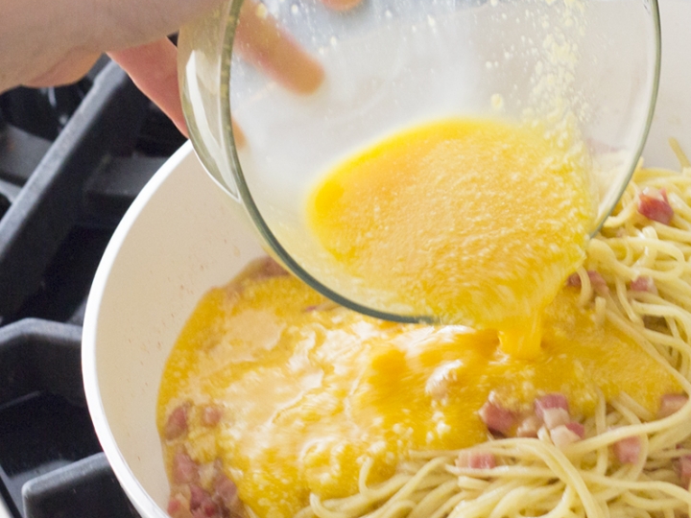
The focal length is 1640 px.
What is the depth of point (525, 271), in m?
0.46
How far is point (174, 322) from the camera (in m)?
0.52
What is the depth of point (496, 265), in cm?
46.1
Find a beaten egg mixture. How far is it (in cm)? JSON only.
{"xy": [368, 387], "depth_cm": 48.6}
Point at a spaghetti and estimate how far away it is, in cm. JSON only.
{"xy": [615, 450], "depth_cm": 49.5}
